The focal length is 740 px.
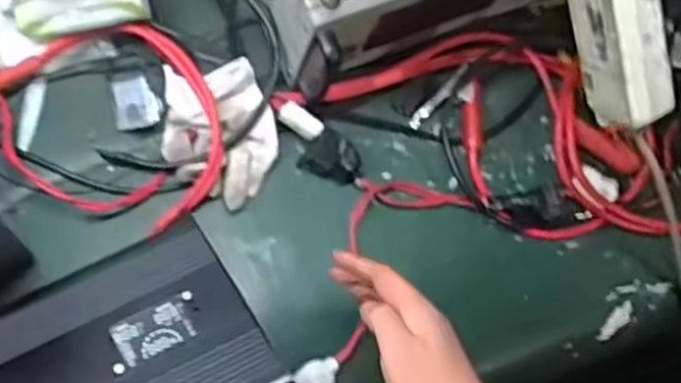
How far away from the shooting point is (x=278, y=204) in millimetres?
738

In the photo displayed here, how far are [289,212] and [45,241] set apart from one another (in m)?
0.240

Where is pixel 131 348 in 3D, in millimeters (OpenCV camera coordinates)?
(-154, 116, 524)

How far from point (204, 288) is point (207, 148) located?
0.197 meters

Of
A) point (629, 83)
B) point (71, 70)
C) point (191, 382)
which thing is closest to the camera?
point (191, 382)

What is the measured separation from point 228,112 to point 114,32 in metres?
0.134

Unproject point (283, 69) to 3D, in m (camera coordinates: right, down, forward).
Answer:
(-0.058, -0.119, 0.748)

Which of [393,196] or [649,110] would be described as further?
[393,196]

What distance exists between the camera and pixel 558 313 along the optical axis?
774 mm

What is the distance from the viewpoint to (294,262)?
0.715 m

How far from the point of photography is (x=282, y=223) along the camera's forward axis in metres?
0.733

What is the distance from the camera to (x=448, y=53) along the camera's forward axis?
31.46 inches

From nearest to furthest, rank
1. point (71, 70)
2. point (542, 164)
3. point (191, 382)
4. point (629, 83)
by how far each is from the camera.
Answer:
point (191, 382) → point (629, 83) → point (71, 70) → point (542, 164)

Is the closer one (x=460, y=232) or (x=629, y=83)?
(x=629, y=83)

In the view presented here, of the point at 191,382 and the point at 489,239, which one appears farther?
the point at 489,239

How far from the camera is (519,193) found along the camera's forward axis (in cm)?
76.9

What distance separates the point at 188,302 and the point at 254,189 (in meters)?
0.192

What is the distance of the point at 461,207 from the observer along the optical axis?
752 millimetres

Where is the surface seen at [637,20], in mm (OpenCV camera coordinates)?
(194, -112, 564)

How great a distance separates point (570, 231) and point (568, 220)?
0.011m

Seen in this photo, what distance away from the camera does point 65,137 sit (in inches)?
27.39

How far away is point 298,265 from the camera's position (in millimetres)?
715

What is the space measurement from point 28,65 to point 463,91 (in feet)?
1.394
